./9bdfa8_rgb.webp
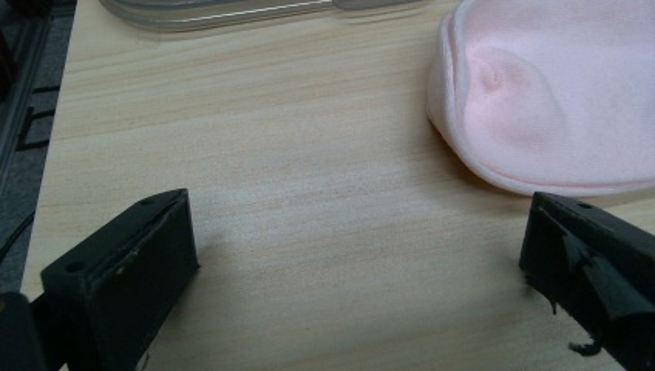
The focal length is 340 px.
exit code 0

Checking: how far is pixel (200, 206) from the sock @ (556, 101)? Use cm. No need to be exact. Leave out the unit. 12
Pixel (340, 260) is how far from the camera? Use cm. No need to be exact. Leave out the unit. 10
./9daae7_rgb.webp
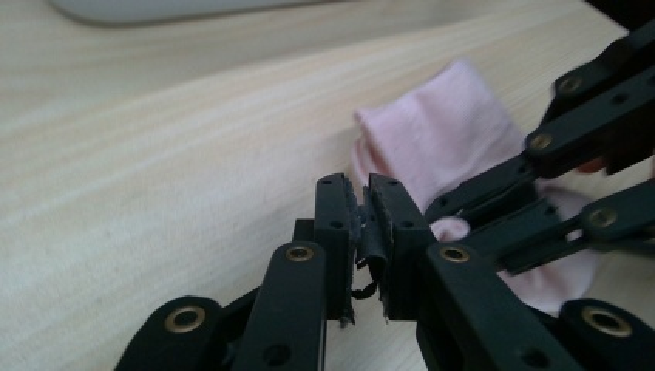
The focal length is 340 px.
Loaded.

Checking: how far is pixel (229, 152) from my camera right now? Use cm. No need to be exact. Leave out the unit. 14
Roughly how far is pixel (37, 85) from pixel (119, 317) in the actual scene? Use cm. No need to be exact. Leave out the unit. 10
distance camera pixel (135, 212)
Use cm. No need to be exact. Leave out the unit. 12
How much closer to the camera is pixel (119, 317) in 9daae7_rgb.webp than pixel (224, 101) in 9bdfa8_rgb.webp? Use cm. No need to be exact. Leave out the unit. 2
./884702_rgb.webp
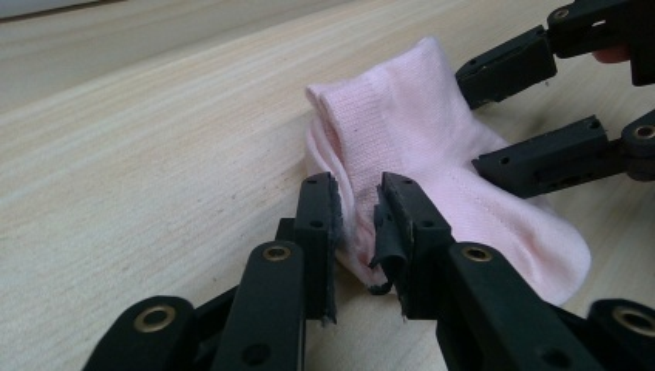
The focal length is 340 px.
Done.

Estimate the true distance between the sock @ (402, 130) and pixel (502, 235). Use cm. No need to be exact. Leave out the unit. 5
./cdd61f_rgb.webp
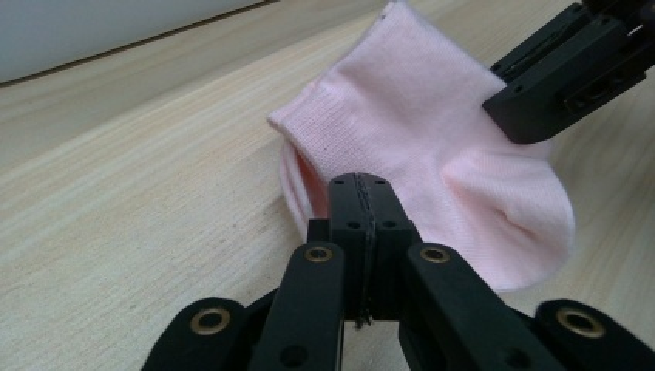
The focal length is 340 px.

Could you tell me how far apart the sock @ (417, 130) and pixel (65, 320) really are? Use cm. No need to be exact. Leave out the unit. 12
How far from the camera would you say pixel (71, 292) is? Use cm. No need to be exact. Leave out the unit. 10
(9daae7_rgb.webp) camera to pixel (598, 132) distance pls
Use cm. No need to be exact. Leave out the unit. 10
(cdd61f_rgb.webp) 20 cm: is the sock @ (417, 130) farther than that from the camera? No
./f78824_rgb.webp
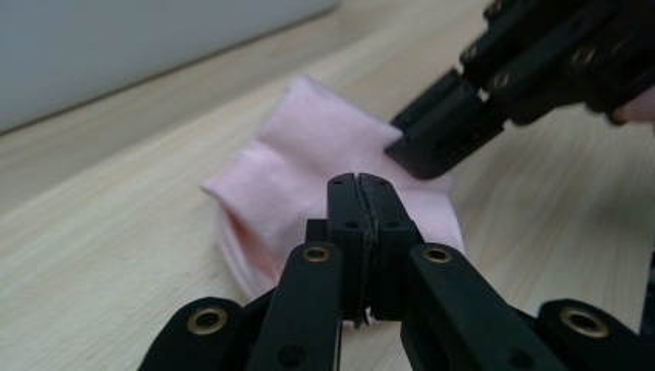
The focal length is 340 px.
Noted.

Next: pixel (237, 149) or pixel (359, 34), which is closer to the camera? pixel (237, 149)
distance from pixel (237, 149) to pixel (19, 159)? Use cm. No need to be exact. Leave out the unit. 10
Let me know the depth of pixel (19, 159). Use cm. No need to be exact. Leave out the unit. 15
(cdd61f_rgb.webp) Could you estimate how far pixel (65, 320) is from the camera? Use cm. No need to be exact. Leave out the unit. 10
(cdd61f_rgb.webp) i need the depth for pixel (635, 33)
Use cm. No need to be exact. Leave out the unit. 9
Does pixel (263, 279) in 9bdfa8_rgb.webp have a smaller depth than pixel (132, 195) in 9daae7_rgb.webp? Yes
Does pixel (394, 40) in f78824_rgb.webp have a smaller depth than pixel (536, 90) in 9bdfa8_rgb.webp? No
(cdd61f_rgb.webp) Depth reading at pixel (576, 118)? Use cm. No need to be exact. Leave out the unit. 11
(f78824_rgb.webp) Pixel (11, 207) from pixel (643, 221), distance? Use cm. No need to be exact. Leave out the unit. 31
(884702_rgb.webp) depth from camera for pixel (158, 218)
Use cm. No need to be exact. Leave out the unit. 11
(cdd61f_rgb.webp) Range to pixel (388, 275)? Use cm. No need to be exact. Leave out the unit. 7
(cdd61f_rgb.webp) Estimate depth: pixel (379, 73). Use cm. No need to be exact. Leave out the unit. 10
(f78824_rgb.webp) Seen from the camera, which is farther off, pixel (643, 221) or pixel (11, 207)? pixel (643, 221)
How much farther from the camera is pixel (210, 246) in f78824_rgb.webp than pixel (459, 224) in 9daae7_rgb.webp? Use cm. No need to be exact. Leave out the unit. 3
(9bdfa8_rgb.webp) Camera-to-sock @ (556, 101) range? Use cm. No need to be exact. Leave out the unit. 11
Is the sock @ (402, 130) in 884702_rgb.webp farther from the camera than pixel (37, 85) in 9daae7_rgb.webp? No
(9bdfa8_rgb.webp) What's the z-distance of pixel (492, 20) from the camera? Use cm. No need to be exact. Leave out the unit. 12
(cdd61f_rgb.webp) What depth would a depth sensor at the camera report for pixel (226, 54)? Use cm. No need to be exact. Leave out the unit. 17
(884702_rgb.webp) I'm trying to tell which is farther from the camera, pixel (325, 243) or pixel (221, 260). pixel (221, 260)
